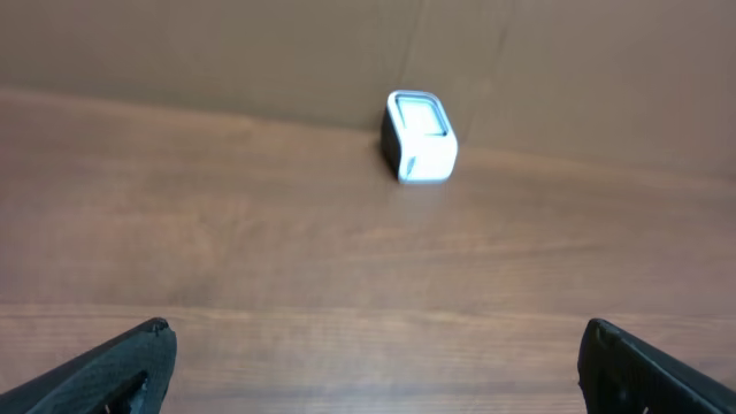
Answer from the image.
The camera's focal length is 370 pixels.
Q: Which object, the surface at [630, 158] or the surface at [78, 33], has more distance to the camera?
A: surface at [630, 158]
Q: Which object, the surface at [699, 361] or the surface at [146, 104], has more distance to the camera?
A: surface at [146, 104]
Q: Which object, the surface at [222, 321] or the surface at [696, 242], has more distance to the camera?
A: surface at [696, 242]
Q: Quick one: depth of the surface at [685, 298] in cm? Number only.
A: 47.1
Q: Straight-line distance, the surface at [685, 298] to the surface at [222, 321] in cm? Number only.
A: 55.1
